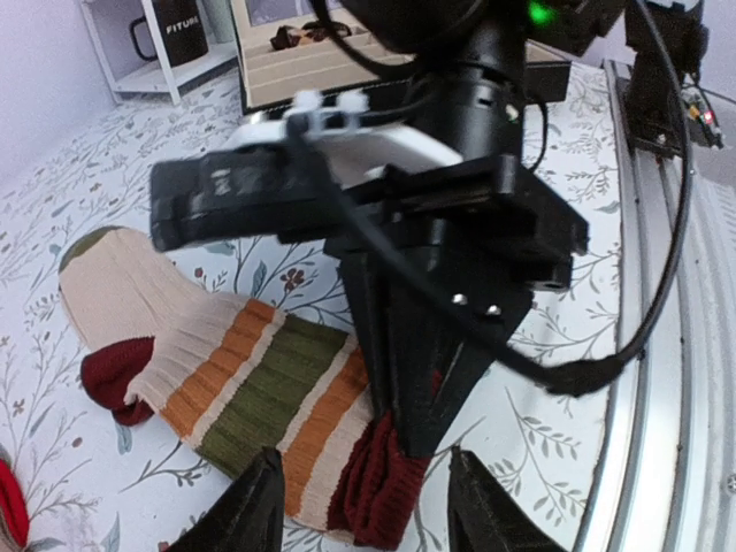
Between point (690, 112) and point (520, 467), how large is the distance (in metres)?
0.47

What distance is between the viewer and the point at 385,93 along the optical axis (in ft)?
1.04

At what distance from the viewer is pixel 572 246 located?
0.13 metres

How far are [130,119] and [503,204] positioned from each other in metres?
0.56

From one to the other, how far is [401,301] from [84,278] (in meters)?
0.23

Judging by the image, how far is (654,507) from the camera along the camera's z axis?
0.12 m

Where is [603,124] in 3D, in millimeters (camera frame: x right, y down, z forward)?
(244, -150, 332)

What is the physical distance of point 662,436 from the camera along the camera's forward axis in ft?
0.45

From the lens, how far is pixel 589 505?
0.415ft

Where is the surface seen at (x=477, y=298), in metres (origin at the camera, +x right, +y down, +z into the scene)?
(0.040, 0.010, 0.134)

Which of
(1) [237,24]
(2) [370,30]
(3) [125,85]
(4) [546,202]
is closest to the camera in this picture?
(4) [546,202]

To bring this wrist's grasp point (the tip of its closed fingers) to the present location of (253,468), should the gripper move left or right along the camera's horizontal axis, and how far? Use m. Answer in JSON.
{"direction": "left", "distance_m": 0.026}

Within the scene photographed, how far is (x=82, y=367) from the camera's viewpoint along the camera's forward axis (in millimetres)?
164

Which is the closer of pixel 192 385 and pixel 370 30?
pixel 370 30

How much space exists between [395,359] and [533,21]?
0.17 m

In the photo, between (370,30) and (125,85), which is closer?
(370,30)

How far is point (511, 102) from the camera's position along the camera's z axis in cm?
14.3

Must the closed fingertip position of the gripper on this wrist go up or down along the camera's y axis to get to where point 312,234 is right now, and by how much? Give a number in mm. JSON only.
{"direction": "up", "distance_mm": 63}

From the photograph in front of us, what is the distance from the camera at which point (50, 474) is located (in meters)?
0.15

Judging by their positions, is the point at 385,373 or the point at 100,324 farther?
the point at 100,324

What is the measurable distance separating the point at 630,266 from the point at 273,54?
1.405ft

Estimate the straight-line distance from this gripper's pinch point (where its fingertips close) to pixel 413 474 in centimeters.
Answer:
5.3

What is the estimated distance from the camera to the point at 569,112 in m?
0.35

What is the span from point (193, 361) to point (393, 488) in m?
0.11

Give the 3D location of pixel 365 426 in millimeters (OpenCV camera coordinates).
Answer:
(0, 64, 154)

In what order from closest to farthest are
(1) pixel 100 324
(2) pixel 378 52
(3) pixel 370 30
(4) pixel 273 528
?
(4) pixel 273 528, (3) pixel 370 30, (1) pixel 100 324, (2) pixel 378 52

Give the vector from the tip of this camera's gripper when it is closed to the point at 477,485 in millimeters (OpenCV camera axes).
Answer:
(24, -6, -22)
